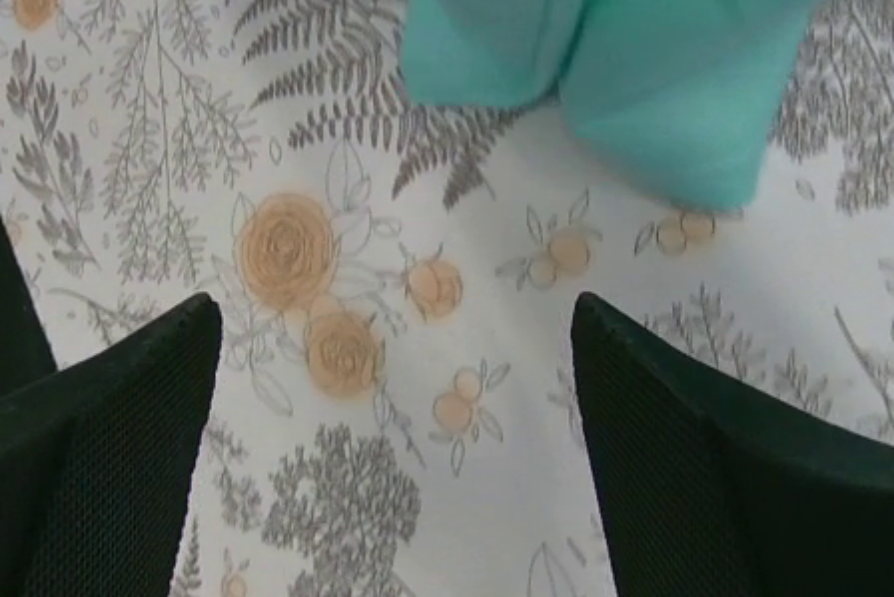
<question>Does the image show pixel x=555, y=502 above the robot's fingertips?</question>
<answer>No</answer>
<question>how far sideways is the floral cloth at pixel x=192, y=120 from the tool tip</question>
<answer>Left 7.8 cm</answer>
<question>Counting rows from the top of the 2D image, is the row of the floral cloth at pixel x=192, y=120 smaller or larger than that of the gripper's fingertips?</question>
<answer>Smaller</answer>
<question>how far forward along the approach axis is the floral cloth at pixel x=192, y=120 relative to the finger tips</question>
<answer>About 13.5 cm</answer>
